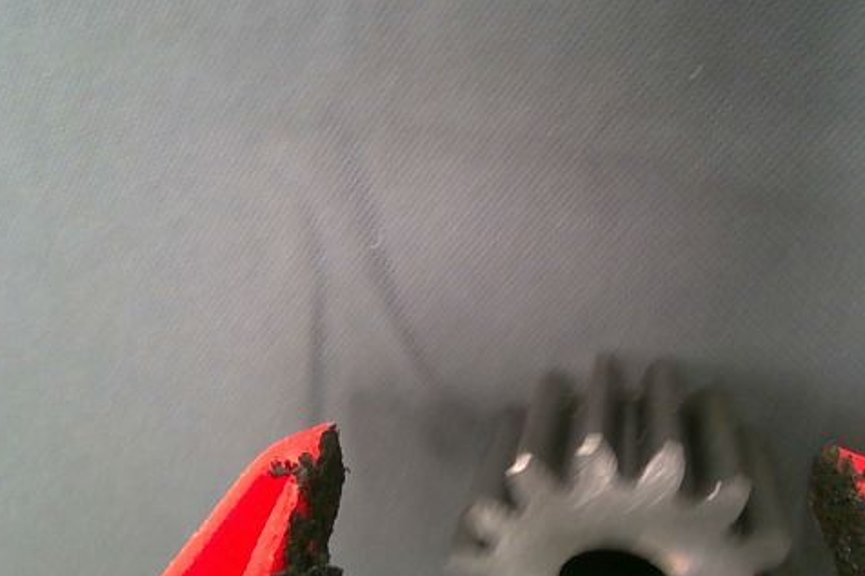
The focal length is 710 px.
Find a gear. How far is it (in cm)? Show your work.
Position in the image: (616, 558)
Edges: (458, 540), (789, 540)
Size in the image = 789 − 458 = 331 px
Real size ≈ 4.0 cm
Depth = focal length × real size ÷ size in the image = 710 × 4.0 ÷ 331 = 8.6 cm
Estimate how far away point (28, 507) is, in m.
0.134
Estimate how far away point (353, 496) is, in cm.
12.0
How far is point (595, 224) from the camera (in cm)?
9.8
